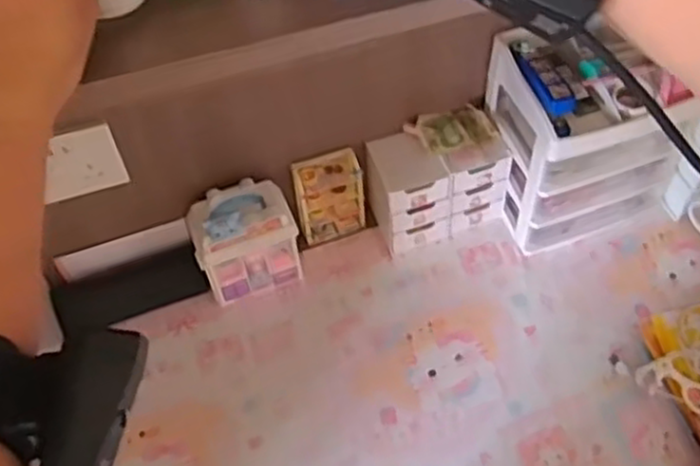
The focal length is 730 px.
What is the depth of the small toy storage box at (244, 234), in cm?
85.6
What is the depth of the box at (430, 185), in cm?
92.7
